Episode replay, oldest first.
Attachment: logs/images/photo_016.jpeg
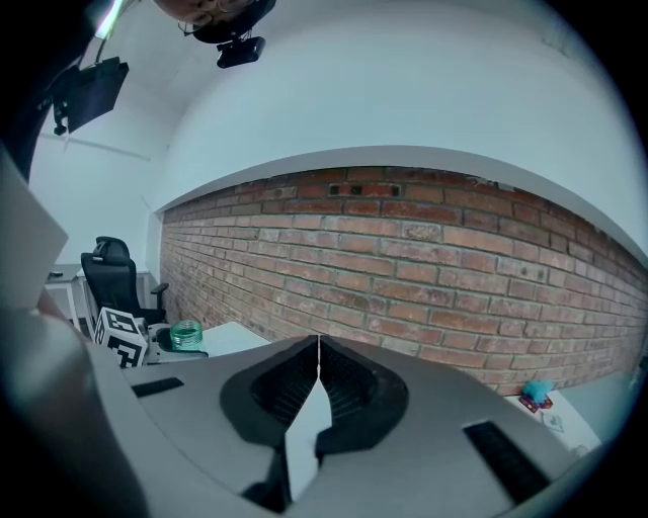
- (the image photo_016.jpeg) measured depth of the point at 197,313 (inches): 35.8
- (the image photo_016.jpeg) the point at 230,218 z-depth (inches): 28.5
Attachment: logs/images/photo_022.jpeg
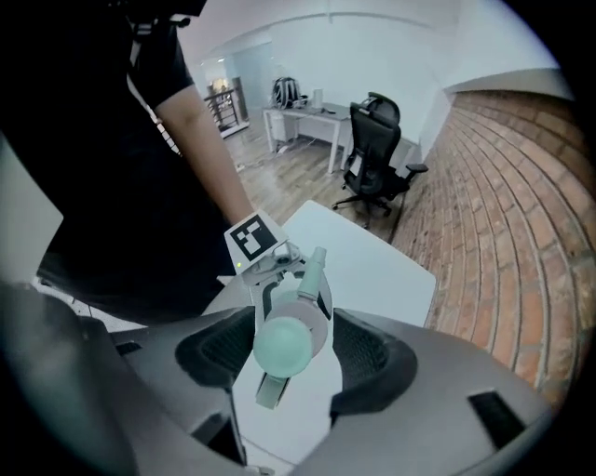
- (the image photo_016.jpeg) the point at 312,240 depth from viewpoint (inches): 20.6
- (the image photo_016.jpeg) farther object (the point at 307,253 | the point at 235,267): point at 235,267
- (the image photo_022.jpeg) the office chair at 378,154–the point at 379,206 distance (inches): 27.7
